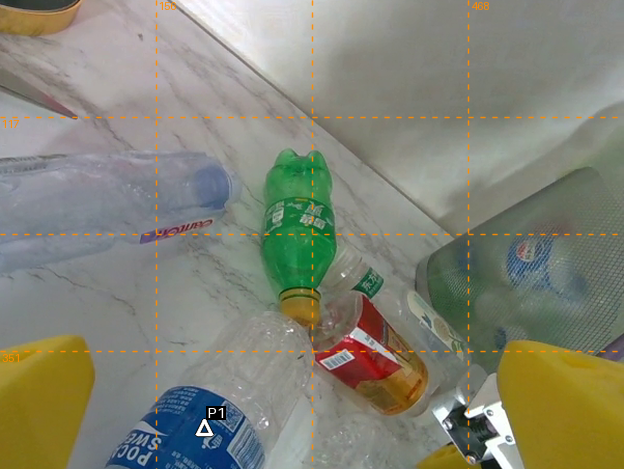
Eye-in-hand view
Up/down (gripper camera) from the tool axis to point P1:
down
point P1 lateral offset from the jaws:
left 41 mm
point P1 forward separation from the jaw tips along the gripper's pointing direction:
46 mm
